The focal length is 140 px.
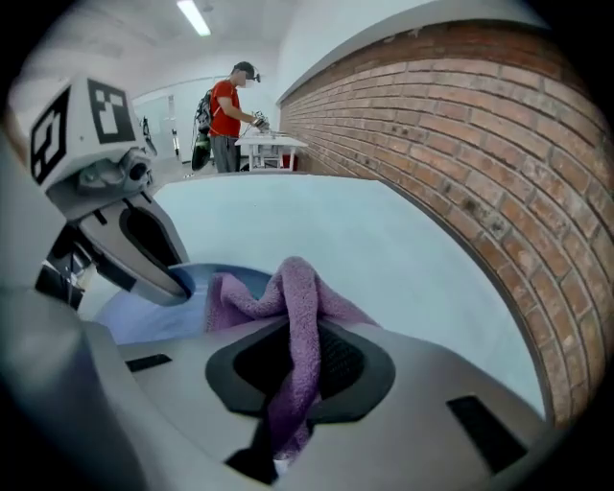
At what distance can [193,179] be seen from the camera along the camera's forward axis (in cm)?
33.7

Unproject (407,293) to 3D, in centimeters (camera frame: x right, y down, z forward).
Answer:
(12.9, 6.5, 15.7)

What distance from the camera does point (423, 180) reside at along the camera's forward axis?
1.284ft

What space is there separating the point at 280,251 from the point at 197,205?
0.210m

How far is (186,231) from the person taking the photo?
0.191 meters

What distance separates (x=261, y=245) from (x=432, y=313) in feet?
0.791

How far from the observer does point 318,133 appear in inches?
42.32

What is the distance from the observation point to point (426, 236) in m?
0.259

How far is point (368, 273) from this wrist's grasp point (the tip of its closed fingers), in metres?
0.113

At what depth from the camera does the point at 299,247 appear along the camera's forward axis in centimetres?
19.6

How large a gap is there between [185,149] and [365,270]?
4.277 meters

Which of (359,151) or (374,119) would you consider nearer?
(374,119)

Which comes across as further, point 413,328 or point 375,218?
point 375,218

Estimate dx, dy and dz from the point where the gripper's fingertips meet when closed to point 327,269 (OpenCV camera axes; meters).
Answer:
(0.033, -0.020, 0.067)

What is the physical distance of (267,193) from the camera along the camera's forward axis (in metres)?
0.304

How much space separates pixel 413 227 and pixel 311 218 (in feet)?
0.754

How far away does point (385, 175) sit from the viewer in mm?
548

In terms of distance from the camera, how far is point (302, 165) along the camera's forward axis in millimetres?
1538

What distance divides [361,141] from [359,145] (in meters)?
0.023

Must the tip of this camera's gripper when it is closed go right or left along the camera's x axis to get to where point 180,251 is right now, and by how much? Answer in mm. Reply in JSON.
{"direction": "left", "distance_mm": 122}

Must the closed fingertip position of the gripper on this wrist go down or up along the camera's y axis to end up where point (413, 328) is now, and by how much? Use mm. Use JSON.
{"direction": "down", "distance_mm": 42}

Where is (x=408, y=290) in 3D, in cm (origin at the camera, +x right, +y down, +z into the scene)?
(13.3, 6.1, 16.1)

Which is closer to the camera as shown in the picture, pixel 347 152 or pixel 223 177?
pixel 223 177

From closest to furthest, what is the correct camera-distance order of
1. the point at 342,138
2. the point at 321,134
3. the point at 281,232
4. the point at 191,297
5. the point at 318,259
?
the point at 191,297 → the point at 318,259 → the point at 281,232 → the point at 342,138 → the point at 321,134

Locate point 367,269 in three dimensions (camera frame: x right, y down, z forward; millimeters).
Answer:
(81, 35, 179)

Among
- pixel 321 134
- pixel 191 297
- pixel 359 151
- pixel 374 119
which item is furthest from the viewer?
pixel 321 134

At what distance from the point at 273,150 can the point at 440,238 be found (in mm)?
1347
